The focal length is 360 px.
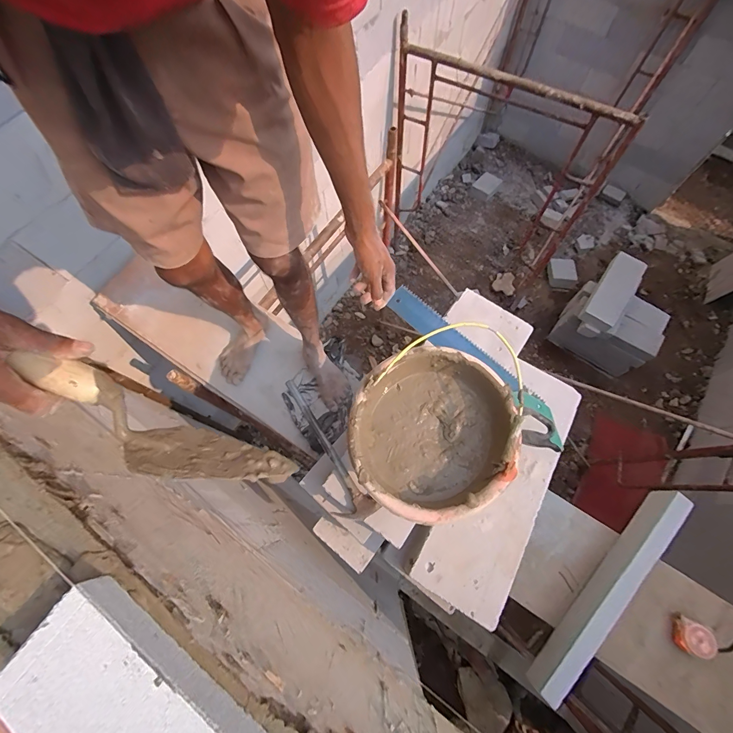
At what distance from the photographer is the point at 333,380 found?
1085 millimetres

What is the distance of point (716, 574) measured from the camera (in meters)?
1.380

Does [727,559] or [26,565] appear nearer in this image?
[26,565]

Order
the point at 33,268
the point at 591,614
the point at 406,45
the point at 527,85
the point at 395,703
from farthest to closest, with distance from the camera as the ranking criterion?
the point at 406,45, the point at 527,85, the point at 33,268, the point at 591,614, the point at 395,703

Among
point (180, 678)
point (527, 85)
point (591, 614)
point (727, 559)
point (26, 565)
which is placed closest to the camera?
point (180, 678)

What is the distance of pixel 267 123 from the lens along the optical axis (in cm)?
47.4

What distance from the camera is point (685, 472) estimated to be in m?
1.693

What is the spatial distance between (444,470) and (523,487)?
32.3 cm

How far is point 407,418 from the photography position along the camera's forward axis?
668 mm

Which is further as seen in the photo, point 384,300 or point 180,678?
point 384,300

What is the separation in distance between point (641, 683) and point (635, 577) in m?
0.266

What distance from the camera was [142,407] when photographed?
1.273 m

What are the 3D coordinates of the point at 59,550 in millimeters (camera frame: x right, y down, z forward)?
(-332, 199, 387)

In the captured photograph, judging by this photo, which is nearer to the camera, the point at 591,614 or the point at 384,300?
the point at 384,300

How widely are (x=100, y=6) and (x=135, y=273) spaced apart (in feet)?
3.229

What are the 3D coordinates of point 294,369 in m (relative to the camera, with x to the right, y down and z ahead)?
(-0.225, 0.008, 1.124)

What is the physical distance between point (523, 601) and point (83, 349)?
3.632 ft

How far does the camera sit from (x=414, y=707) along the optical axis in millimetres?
537

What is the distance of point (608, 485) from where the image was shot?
7.516 feet

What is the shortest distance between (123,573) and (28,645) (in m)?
0.078

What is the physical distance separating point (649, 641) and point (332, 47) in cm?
143.2

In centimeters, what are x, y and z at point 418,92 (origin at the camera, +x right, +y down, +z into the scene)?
(31.1, -163.4, 213.7)

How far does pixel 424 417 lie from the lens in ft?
2.188
